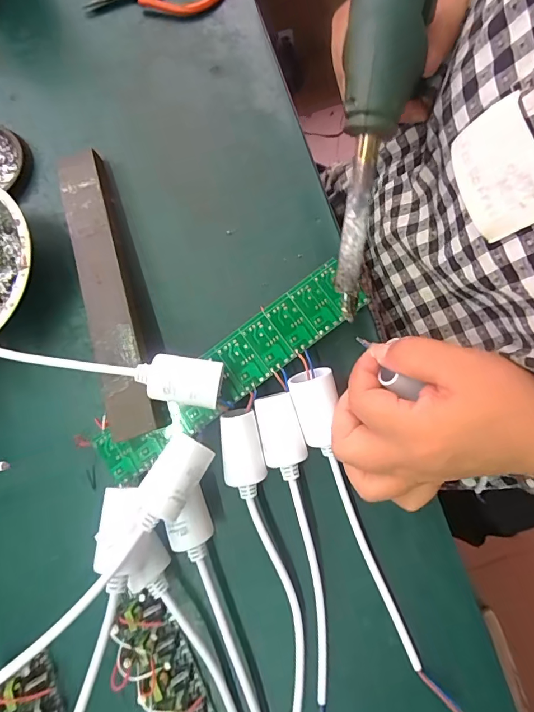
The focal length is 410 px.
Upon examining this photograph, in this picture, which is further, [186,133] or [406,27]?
[186,133]

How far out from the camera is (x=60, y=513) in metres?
0.293

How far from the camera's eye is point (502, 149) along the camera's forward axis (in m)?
0.168

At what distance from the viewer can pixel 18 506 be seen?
296 mm

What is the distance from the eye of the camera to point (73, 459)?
300 mm

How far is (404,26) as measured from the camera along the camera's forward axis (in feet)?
0.564

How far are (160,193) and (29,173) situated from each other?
10.4 centimetres

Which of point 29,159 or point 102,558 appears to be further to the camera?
point 29,159

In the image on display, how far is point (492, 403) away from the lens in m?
0.203

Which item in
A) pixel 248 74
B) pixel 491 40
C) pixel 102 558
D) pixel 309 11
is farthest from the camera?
pixel 309 11

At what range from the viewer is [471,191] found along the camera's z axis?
187mm

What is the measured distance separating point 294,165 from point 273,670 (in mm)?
337

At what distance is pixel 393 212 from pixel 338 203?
79 millimetres

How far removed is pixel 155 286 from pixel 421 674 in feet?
0.981

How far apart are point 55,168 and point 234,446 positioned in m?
0.249

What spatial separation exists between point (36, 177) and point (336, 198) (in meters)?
0.243

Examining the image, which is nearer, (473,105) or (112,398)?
(473,105)

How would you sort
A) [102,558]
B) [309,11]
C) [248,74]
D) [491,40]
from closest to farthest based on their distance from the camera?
1. [491,40]
2. [102,558]
3. [248,74]
4. [309,11]

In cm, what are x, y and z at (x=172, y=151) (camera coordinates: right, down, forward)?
(-7.4, -16.4, 30.0)

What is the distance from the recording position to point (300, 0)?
30.05 inches

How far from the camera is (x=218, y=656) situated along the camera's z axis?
0.294m

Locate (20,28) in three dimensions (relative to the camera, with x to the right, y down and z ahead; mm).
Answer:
(-203, -273, 299)

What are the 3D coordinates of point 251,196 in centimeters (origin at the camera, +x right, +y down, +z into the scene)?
(-1.2, -12.6, 29.7)
